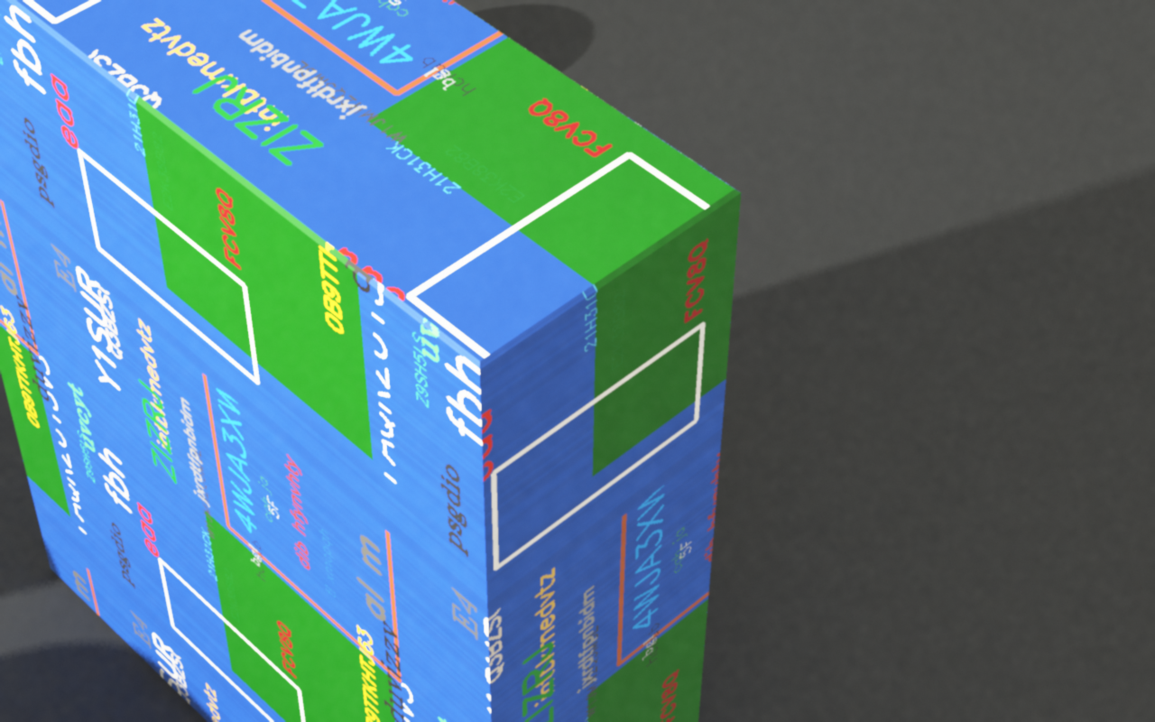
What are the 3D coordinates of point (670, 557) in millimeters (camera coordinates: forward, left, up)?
(441, -18, -38)

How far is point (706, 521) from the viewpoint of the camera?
444 mm

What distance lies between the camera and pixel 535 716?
0.44m

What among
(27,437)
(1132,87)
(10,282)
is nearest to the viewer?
(10,282)

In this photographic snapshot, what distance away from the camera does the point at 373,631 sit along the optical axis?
0.44 m

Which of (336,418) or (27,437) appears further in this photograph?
(27,437)

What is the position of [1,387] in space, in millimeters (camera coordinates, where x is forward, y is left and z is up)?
(630, 158, -7)

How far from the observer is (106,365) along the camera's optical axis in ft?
1.57

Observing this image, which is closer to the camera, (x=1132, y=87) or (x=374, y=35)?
(x=374, y=35)

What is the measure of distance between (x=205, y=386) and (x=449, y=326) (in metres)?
0.10

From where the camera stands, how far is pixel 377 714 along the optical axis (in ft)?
1.53

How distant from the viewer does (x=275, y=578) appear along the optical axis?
18.46 inches

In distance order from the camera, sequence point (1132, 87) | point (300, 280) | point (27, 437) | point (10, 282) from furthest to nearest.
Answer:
point (1132, 87), point (27, 437), point (10, 282), point (300, 280)

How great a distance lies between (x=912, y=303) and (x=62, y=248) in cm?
27.8

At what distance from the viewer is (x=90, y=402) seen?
49.7 centimetres

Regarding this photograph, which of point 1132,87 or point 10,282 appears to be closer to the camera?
point 10,282

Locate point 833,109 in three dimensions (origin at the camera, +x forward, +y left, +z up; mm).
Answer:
(715, -80, 78)

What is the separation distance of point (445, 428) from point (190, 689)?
7.91 inches

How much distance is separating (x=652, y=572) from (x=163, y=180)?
0.12 meters

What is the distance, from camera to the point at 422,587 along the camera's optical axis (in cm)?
41.6

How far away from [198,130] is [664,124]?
0.33 meters

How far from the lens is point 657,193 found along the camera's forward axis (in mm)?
383

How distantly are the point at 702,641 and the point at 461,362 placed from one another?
136 millimetres
